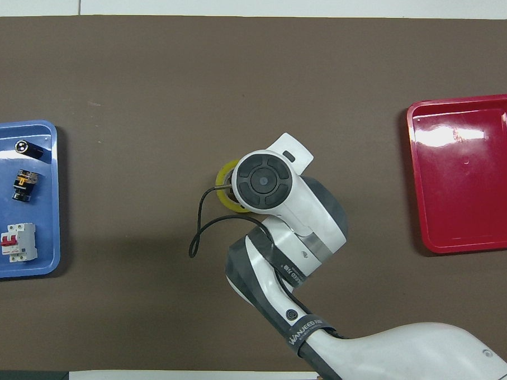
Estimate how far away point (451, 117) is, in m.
0.869
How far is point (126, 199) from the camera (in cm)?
85.0
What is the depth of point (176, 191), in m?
0.851
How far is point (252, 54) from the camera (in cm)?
88.6
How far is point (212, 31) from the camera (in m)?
0.889
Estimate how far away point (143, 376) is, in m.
0.816
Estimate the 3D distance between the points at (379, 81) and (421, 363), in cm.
67.9
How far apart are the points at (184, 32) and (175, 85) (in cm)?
12.8
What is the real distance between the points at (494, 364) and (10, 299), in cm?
86.3
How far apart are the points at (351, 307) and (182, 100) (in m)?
0.593
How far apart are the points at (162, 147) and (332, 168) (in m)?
0.385
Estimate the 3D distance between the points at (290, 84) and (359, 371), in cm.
64.5
